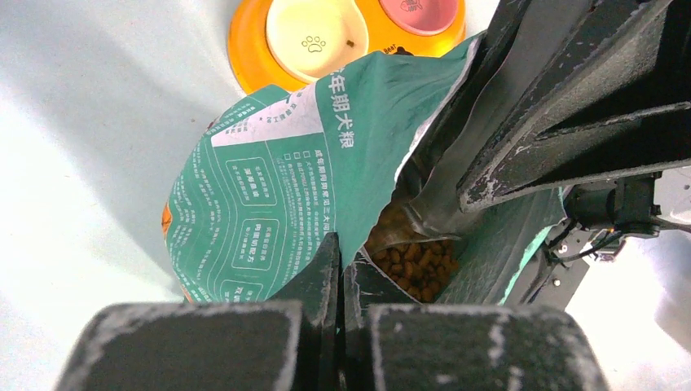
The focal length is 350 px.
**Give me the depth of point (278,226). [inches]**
7.6

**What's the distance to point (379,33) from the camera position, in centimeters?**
46.1

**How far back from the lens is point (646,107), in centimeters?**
10.4

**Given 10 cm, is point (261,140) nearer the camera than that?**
Nope.

